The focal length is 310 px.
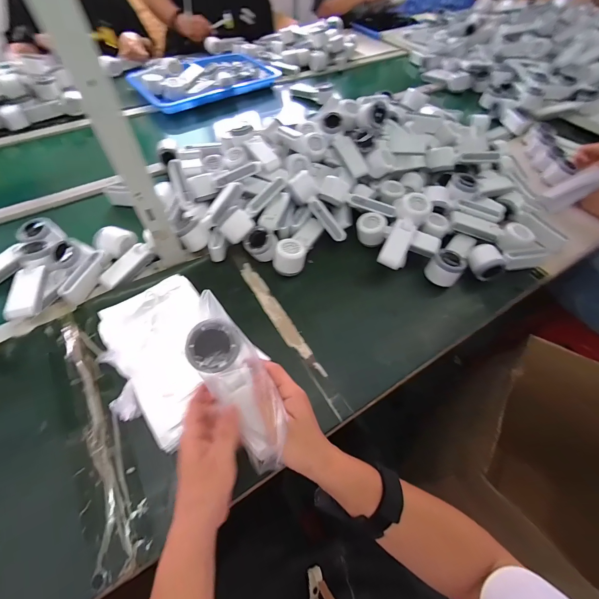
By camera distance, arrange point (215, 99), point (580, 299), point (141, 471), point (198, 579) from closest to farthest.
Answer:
1. point (198, 579)
2. point (141, 471)
3. point (580, 299)
4. point (215, 99)

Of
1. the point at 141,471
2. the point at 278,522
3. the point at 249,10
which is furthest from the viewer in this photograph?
the point at 249,10

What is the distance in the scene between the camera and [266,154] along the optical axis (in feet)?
2.17

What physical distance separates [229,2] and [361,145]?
4.408 feet

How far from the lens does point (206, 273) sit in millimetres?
574

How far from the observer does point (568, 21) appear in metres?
1.01

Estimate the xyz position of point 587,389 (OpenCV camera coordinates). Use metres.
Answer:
(0.661, 0.203, 0.717)

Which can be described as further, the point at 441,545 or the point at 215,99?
the point at 215,99

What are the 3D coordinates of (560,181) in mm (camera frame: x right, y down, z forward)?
(647, -295, 741)

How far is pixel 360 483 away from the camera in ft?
1.13

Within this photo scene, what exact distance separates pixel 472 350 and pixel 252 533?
1132 millimetres

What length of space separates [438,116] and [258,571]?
1.01 meters

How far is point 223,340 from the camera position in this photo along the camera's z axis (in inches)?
13.32

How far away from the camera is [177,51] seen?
1281mm

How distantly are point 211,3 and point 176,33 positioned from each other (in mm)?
253

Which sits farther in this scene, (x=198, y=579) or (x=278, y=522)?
(x=278, y=522)

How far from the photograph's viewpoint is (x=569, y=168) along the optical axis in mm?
740

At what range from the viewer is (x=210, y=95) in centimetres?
98.7

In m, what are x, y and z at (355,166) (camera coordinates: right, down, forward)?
(0.128, -0.305, 0.678)

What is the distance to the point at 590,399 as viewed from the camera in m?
0.73

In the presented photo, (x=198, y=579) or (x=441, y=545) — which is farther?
(x=441, y=545)

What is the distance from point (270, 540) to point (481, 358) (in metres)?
1.11

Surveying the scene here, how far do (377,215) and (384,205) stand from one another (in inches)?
0.91
